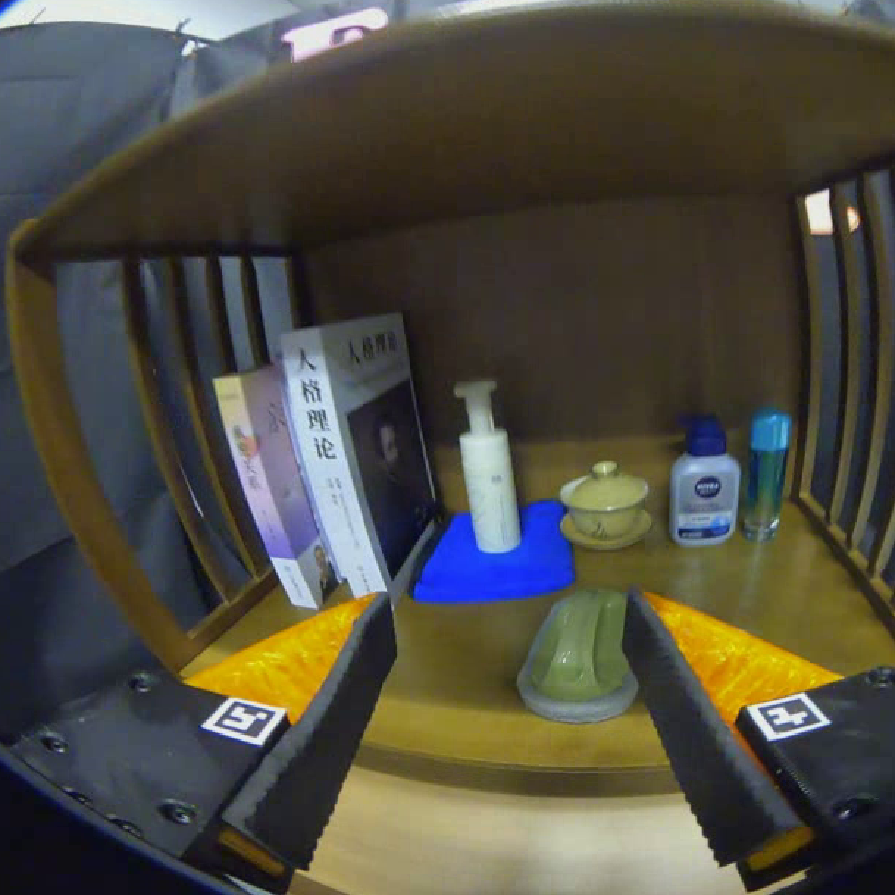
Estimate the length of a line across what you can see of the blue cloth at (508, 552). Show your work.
True span ≈ 12.9 cm
Edge pixels: (423, 566), (567, 544)
Span in the image = √((567 - 423)² + (566 - 544)²) = 146 px
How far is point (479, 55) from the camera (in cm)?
12.4
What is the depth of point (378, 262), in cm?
48.4
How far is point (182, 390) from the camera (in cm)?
33.9
